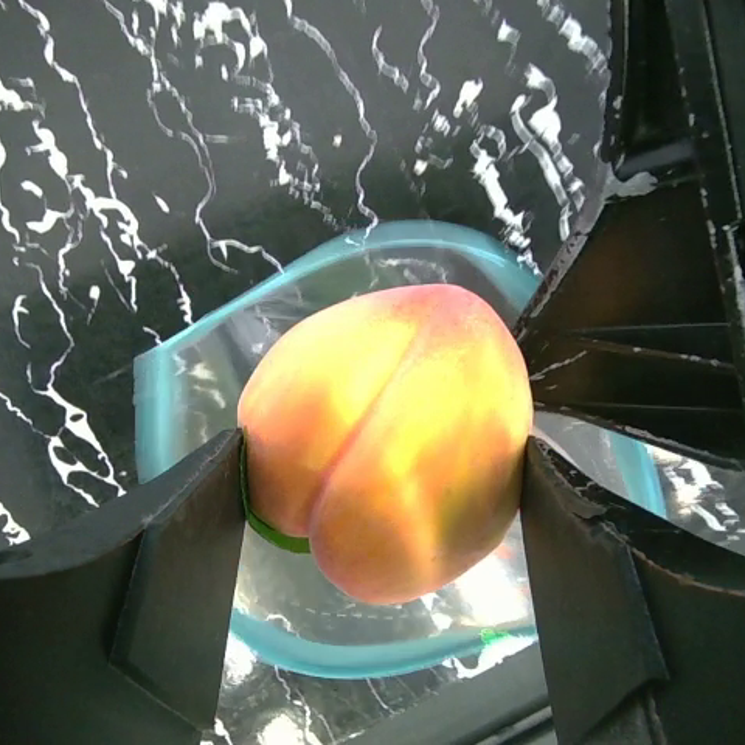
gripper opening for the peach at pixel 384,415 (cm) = 6
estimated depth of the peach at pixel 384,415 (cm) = 12
